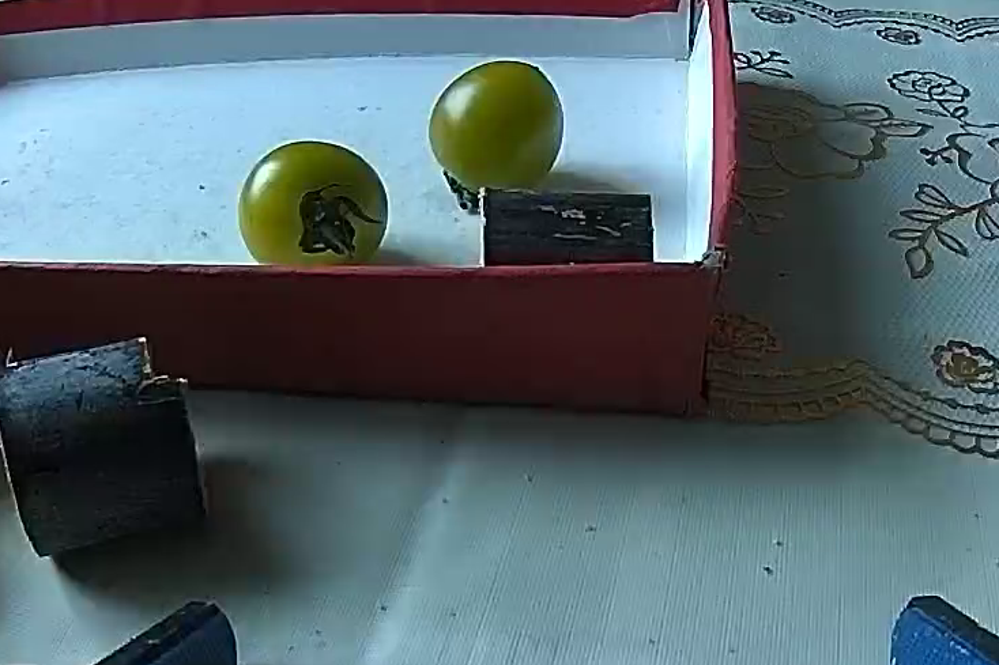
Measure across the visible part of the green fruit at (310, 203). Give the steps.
True size ≈ 3.4 cm
Endpoints: (238, 203), (387, 203)
Size in pixels = 387 - 238 = 149 px
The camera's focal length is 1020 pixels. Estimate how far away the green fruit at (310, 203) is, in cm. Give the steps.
Depth = focal length * true size / size in pixels = 1020 * 3.4 / 149 = 23.3 cm
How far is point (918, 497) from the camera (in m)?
0.18
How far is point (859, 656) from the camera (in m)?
0.15
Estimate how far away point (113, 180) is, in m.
0.28
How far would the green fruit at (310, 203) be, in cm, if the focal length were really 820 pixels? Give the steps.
Depth = focal length * true size / size in pixels = 820 * 3.4 / 149 = 18.7 cm
